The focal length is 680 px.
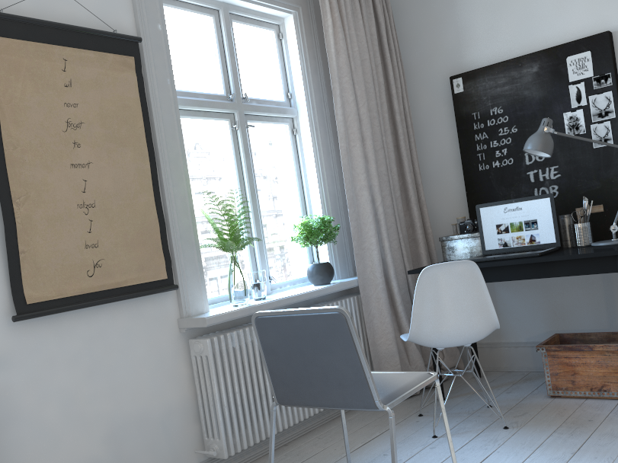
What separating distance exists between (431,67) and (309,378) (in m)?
2.81

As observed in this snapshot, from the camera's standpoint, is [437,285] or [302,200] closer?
[437,285]

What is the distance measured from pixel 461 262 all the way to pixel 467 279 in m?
0.10

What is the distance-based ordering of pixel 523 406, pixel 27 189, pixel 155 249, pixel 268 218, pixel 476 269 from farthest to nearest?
1. pixel 268 218
2. pixel 523 406
3. pixel 476 269
4. pixel 155 249
5. pixel 27 189

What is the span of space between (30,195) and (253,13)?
1.90m

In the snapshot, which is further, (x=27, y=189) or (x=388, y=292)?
(x=388, y=292)

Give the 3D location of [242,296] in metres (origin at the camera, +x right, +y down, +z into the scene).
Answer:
(-0.32, 0.31, 3.21)

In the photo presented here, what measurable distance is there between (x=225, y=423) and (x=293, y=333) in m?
0.92

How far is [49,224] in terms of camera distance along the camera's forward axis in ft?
8.30

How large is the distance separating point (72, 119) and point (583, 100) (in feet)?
9.19

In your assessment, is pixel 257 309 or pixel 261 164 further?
pixel 261 164

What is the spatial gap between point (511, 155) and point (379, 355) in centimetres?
146

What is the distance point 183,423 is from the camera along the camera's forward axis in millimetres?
2974

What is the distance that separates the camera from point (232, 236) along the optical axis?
3.25 metres

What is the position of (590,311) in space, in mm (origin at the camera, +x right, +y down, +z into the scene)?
(1656, 474, 4034)

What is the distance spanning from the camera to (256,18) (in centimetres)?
389

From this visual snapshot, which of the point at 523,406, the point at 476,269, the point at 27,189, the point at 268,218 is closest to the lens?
the point at 27,189

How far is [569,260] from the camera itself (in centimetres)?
338

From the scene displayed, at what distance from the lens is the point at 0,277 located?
7.83 ft

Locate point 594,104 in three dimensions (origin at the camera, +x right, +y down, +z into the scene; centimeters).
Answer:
(160, -71, 389)

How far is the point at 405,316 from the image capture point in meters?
4.00

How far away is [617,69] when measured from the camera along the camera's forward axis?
12.7 feet

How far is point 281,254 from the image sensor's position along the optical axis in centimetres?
387
